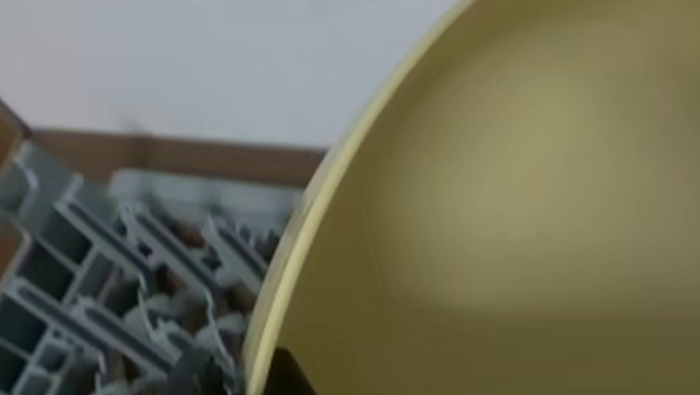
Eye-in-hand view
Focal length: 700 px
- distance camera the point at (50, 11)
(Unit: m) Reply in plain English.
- The camera sees the point at (50, 11) at a depth of 0.416 m.
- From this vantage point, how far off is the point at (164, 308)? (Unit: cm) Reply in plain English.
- Measured from the camera, the point at (164, 308) is 40.0 cm away.
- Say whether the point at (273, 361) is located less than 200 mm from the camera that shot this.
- yes
